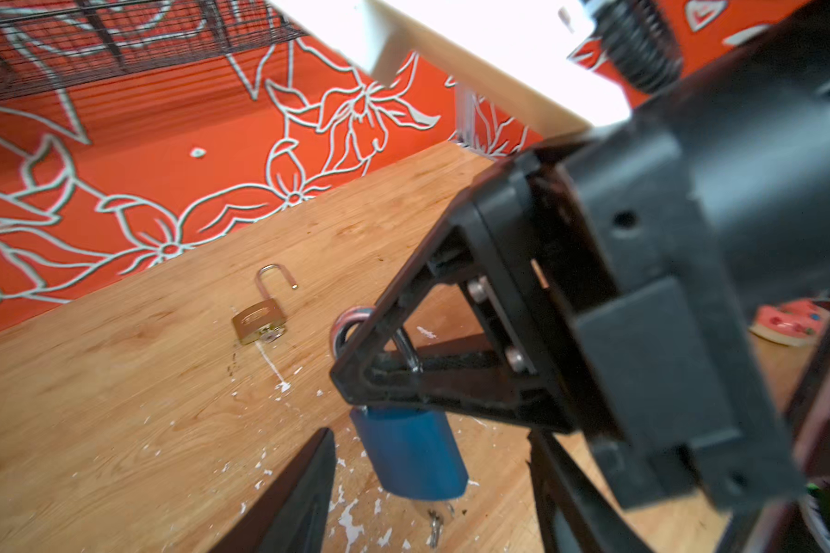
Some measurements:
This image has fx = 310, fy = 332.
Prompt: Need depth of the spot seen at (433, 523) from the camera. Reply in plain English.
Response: It's roughly 25.9 cm from the lens.

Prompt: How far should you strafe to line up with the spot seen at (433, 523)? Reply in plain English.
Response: Best guess: 0.6 cm right.

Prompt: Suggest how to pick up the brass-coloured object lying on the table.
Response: grip it by its body

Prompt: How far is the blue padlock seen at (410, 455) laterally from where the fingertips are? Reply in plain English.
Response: That's 0.6 cm left.

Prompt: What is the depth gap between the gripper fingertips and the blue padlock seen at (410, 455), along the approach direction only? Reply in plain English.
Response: I'd say 1.6 cm.

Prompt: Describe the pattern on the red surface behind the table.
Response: It has white outlines of flowers and leaves on it.

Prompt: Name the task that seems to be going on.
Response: handling padlocks with a gripper

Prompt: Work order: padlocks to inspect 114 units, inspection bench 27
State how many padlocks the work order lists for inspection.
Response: The work order lists 114 units for inspection.

